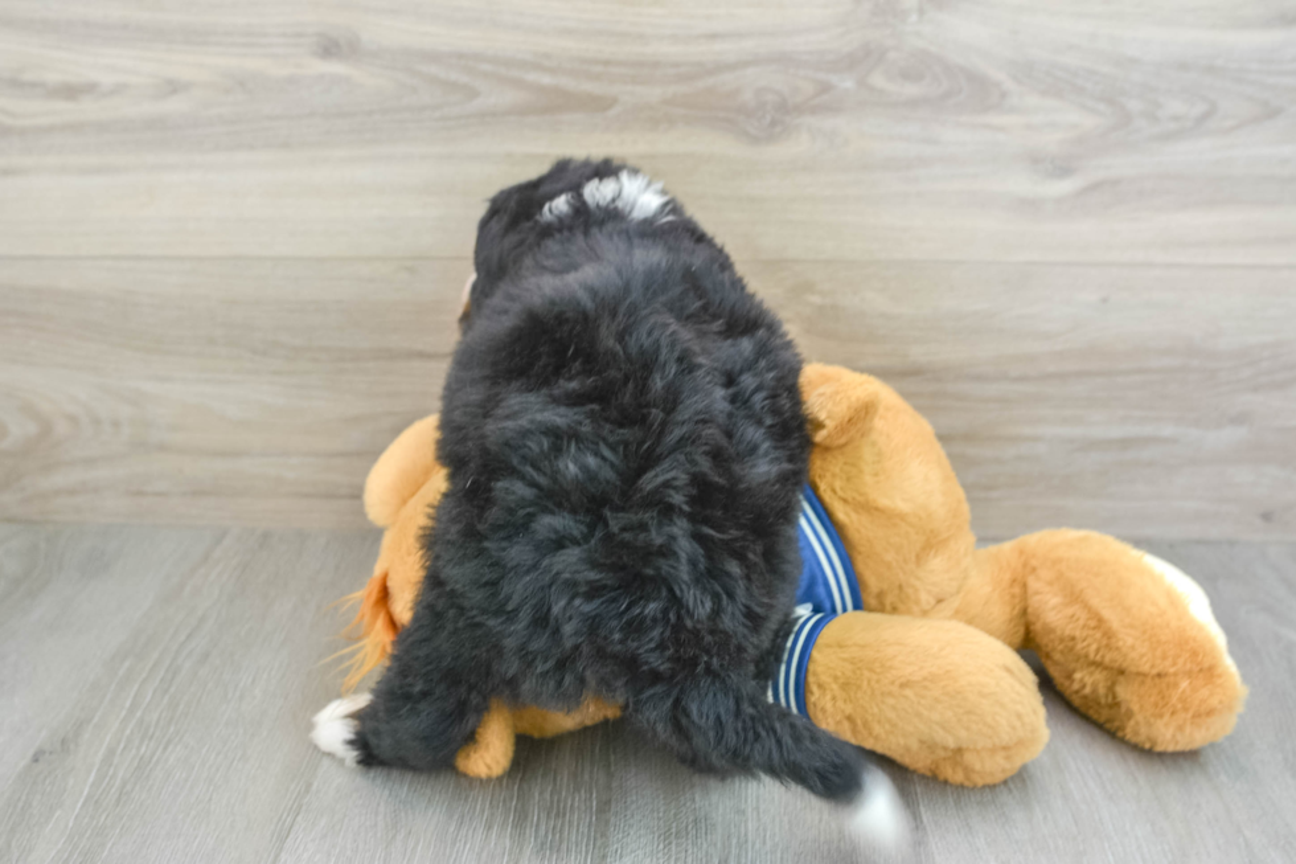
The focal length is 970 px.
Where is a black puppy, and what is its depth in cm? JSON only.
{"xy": [610, 495], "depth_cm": 42.6}
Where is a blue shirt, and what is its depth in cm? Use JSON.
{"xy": [815, 600], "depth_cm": 54.8}
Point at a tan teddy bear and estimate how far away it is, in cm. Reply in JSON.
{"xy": [915, 609], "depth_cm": 56.2}
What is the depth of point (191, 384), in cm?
75.8
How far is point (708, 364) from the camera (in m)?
0.456
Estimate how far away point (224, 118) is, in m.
0.679
